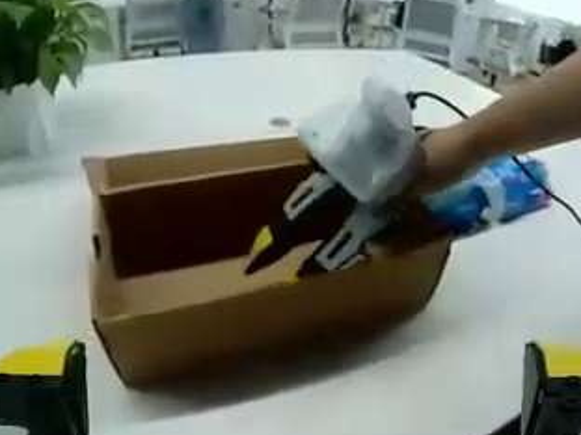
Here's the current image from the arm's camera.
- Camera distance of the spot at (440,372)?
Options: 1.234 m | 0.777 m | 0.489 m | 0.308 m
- 0.308 m
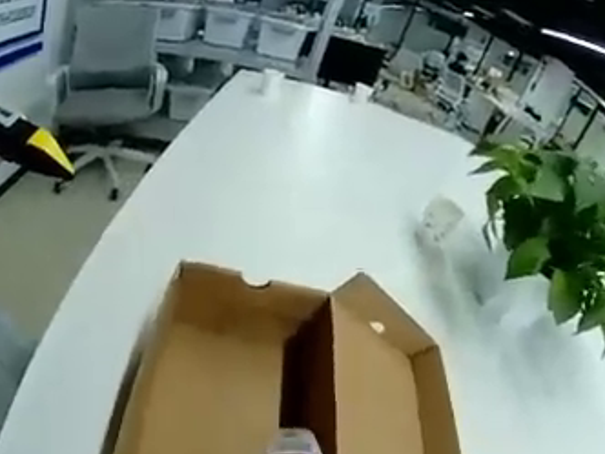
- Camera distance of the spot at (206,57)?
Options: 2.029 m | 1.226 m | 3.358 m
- 2.029 m
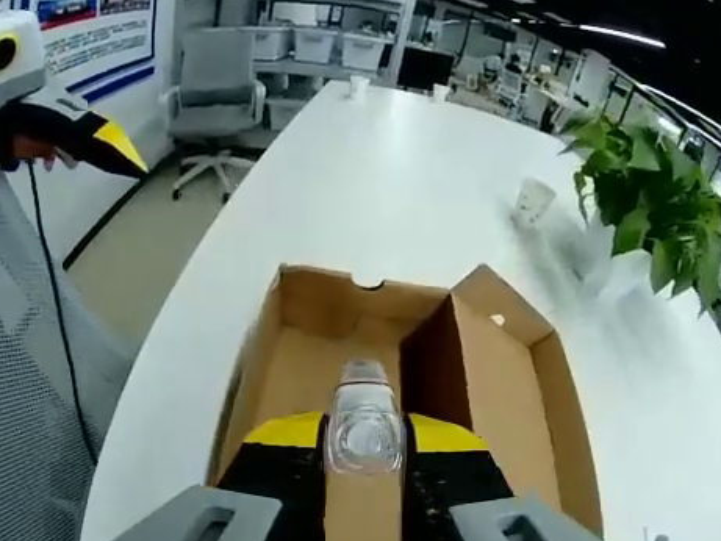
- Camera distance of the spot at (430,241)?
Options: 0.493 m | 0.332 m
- 0.493 m
